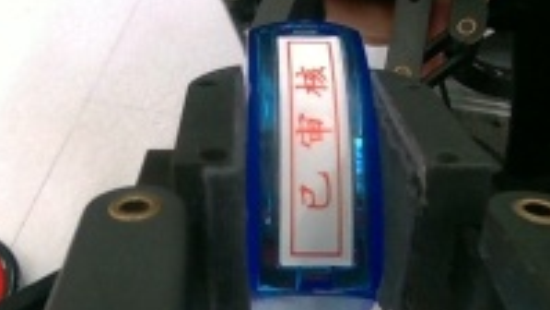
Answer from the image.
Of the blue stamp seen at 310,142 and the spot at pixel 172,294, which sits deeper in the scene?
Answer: the blue stamp seen at 310,142
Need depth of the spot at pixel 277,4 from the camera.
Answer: approx. 18.7 centimetres
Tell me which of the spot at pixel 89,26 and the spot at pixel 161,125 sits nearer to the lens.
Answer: the spot at pixel 161,125
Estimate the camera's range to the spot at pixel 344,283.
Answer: approx. 9.9 centimetres
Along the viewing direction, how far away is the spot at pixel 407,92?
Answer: approx. 10.8 centimetres
